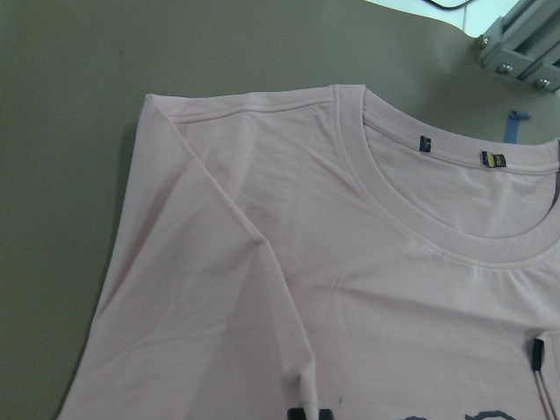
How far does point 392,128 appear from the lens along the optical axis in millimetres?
287

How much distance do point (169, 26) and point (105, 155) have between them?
100 millimetres

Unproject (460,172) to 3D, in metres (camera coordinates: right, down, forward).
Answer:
(0.126, -0.026, 0.288)

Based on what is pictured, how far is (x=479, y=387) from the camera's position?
0.24 m

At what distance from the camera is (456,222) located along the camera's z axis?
274mm

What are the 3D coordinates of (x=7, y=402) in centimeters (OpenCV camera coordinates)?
(-12.3, 8.7, 18.5)

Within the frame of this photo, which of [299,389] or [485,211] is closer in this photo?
[299,389]

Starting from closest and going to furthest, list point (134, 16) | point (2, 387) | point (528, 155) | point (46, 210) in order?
point (2, 387)
point (46, 210)
point (134, 16)
point (528, 155)

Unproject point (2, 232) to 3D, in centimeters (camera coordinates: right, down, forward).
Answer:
(-14.0, 1.2, 20.7)

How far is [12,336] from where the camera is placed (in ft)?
0.64

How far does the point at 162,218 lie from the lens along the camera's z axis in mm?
229

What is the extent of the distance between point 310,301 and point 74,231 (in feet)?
0.43

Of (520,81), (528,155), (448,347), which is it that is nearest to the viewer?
(448,347)

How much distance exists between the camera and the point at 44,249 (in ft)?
0.69

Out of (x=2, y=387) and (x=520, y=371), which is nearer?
(x=2, y=387)

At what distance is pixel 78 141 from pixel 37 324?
3.92 inches

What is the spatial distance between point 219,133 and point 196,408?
0.505 feet

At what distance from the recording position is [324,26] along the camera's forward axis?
0.992 ft

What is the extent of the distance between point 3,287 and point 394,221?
0.719 feet

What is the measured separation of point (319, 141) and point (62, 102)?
15.5 centimetres

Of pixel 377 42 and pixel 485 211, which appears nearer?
pixel 485 211

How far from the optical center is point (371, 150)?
0.28 m

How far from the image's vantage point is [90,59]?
0.25 meters
